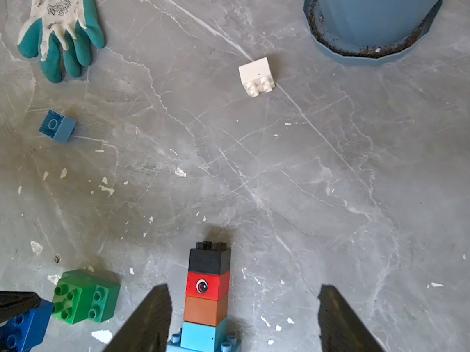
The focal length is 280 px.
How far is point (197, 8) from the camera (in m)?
0.379
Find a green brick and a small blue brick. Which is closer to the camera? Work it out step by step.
Green brick: pixel (86, 294), depth ≈ 27.8 cm
Small blue brick: pixel (23, 332), depth ≈ 21.1 cm
Comparison: 21.1 < 27.8
Closer: small blue brick
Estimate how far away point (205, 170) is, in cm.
31.6
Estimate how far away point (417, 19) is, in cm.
24.3
